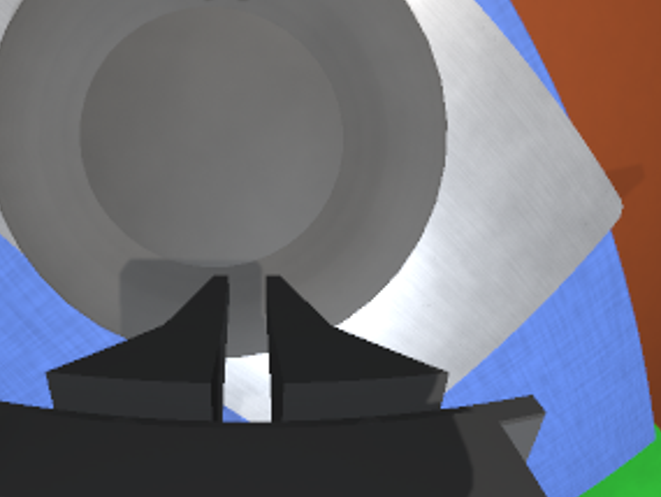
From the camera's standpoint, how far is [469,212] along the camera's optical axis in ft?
1.009

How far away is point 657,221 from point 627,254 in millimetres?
162

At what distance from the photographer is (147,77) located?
0.242m

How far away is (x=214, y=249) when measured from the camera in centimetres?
28.9

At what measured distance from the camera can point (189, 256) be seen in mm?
288

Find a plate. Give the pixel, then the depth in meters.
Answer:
[214, 119], 0.257 meters

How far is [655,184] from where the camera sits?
136.0cm

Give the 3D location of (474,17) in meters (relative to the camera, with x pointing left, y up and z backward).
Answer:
(-0.091, 0.133, -0.258)

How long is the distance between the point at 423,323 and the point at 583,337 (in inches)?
6.15

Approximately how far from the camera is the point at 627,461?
47.5 cm

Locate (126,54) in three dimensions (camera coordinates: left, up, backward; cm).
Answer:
(11.2, 10.7, -23.4)

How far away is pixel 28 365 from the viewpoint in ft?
1.027

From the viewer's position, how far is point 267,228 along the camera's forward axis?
28.8 cm
